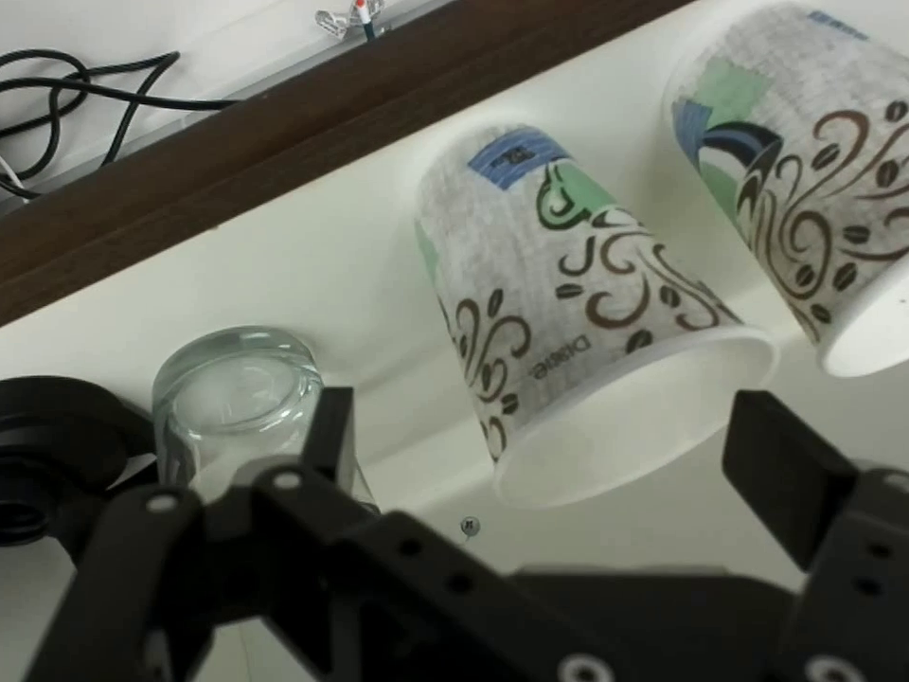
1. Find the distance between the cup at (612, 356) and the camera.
17.2 centimeters.
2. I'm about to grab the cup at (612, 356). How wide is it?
7.2 centimeters.
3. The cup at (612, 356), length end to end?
11.7 centimeters.
